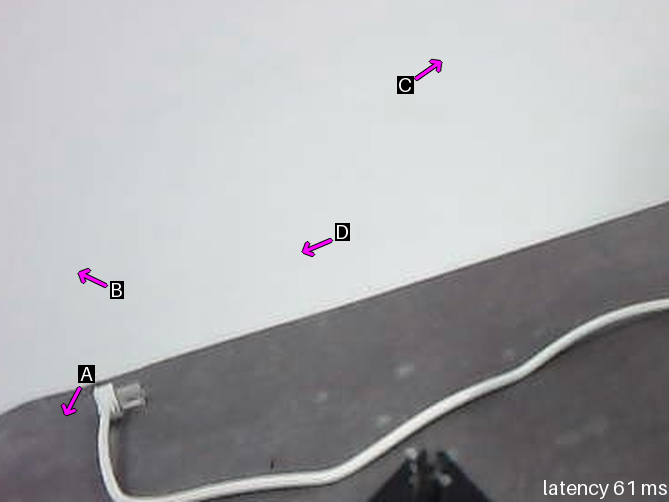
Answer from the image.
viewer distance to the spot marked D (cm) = 75.8
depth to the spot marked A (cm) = 74.4
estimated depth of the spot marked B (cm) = 76.3
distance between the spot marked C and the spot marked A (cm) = 44.2
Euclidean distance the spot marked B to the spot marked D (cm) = 19.6
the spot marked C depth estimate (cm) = 70.8
